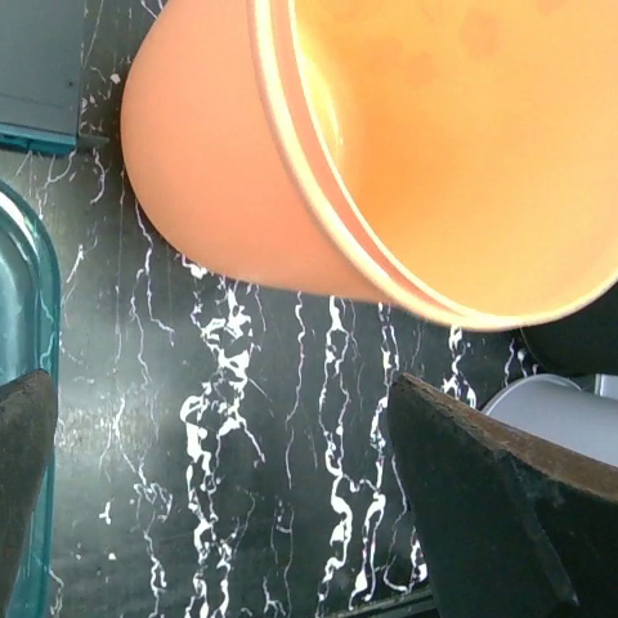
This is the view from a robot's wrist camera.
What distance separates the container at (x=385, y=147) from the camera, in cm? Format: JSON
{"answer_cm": 43.4}

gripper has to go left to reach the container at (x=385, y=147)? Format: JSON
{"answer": false}

